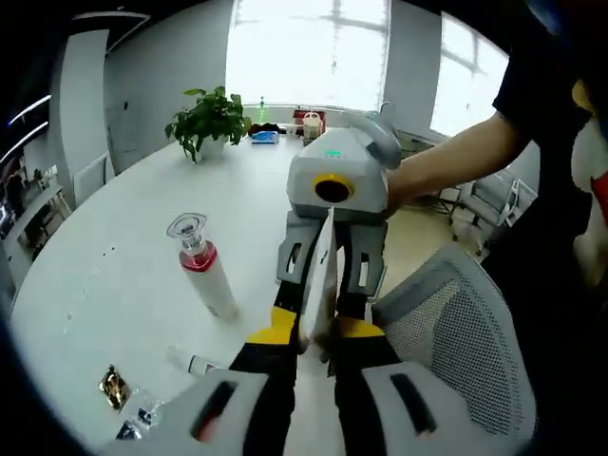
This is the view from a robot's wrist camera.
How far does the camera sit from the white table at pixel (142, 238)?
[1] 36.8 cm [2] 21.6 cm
1
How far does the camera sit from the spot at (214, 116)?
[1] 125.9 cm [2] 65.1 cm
2
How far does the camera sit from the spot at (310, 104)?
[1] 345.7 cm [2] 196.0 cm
2
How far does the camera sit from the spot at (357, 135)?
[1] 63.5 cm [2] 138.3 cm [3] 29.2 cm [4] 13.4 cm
4
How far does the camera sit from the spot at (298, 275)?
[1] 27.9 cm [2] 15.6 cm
2
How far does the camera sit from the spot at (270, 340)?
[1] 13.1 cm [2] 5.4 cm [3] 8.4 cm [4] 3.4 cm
3
